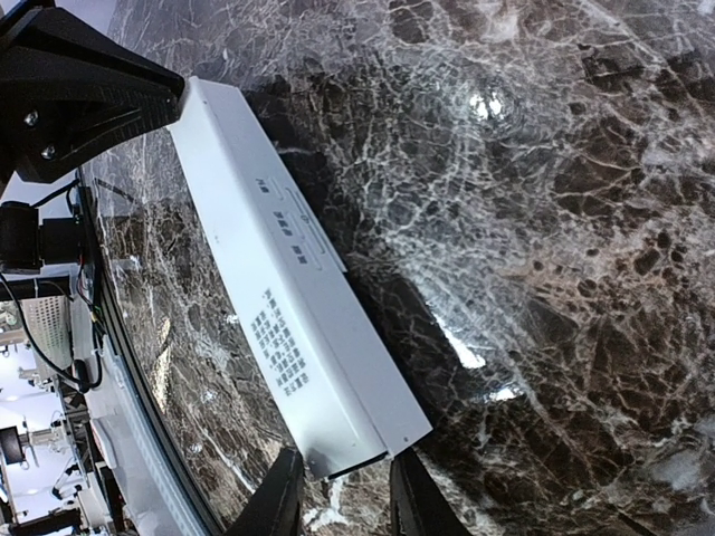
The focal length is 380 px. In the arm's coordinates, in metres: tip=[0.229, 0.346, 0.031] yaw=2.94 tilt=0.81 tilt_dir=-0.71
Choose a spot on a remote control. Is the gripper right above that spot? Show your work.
Remote control: pixel (285, 290)
Spot straight below the gripper: (348, 463)
Offset right in the picture ~ -0.014 m
Offset up in the picture ~ 0.046 m
Picture right, in the arm's axes = (cos(yaw), sin(yaw)) = (cos(2.94), sin(2.94)) = (-0.980, 0.200)
Picture up, in the arm's axes = (-sin(yaw), cos(yaw)) = (-0.200, -0.980)
Move = offset right * picture right + offset up * picture up = -0.014 * (-0.980, 0.200) + 0.046 * (-0.200, -0.980) = (0.005, -0.048) m
Target = tip + move = (0.229, 0.346) + (0.005, -0.048) = (0.234, 0.298) m
Distance to move = sqrt(0.005**2 + (-0.048)**2) = 0.048 m
Lined up (within 0.02 m)? 0.048 >= 0.02, so no
